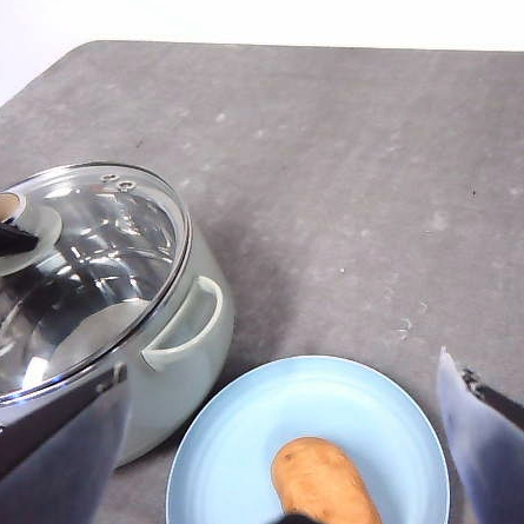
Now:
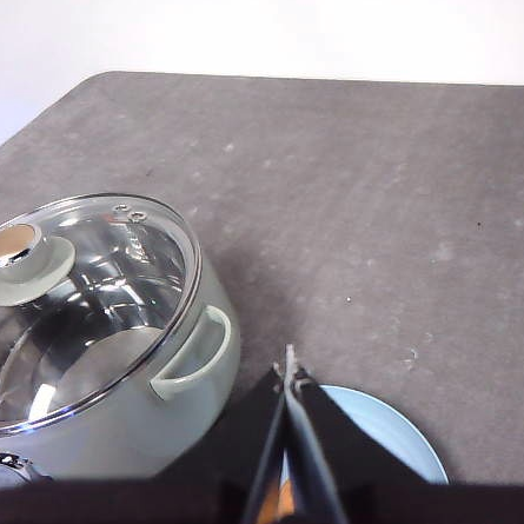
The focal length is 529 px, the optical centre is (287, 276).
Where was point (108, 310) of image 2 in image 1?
[100, 283]
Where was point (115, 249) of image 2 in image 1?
[105, 221]
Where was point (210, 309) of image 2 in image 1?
[201, 279]
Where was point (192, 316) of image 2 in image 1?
[183, 286]
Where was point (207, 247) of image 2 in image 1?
[199, 220]
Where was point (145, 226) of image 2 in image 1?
[134, 196]
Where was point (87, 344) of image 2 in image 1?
[79, 317]
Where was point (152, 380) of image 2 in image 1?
[143, 351]
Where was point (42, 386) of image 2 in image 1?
[34, 359]
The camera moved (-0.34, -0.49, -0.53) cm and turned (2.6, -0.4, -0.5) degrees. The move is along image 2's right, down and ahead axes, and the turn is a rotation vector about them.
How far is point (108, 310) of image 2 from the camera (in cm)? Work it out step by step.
Same point in image 1: (100, 283)
Lens distortion: small
With the camera's turn undone = (100, 283) rotated by (-2.6, 0.4, 0.5) degrees = (104, 305)
Disparity in y = 305 - 310 = -5 px, too small to triangulate
Estimated depth ≈ 53.3 cm
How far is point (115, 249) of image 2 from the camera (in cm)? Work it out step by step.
Same point in image 1: (105, 221)
Lens distortion: small
With the camera's turn undone = (105, 221) rotated by (-2.6, 0.4, 0.5) degrees = (110, 244)
Disparity in x = 110 - 115 = -5 px, too small to triangulate
Estimated depth ≈ 50.3 cm
